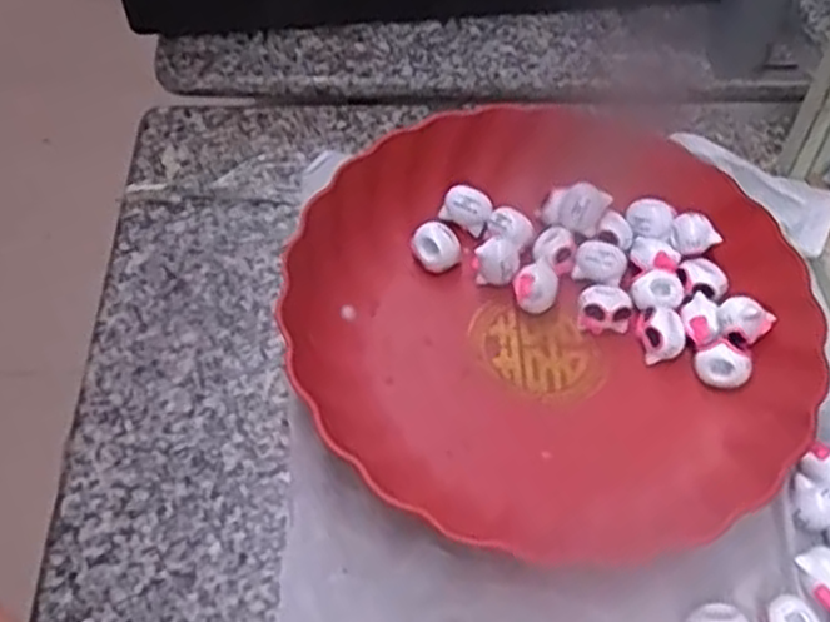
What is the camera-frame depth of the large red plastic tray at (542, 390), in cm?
45.2
